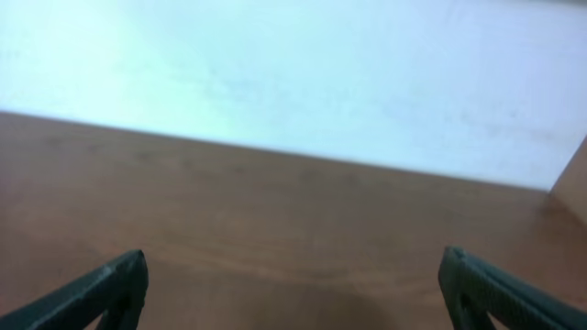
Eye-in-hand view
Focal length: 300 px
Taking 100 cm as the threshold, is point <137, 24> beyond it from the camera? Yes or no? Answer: no
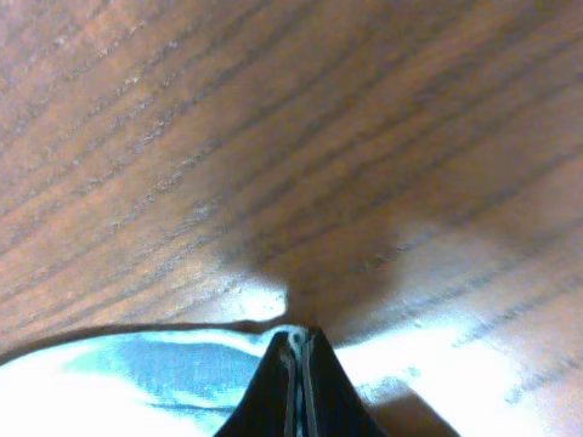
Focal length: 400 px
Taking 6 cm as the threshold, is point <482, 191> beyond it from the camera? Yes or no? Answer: yes
